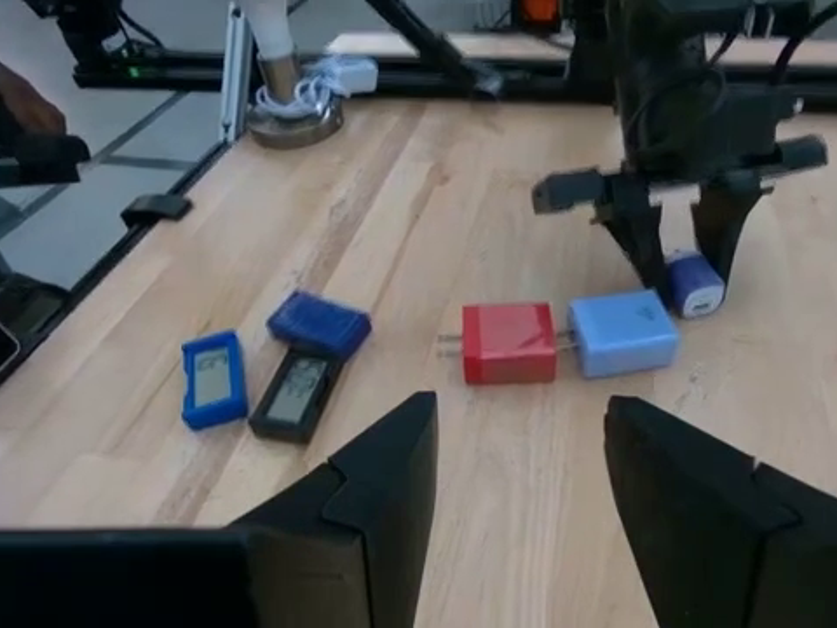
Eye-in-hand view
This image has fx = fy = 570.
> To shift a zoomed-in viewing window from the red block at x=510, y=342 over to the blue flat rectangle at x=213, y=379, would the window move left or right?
Left.
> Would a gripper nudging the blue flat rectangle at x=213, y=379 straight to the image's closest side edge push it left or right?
Left.
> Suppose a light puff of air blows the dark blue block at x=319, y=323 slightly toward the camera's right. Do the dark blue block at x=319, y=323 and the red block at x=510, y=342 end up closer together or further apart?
Closer together.
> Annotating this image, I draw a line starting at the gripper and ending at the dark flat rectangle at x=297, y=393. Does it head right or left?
Left.
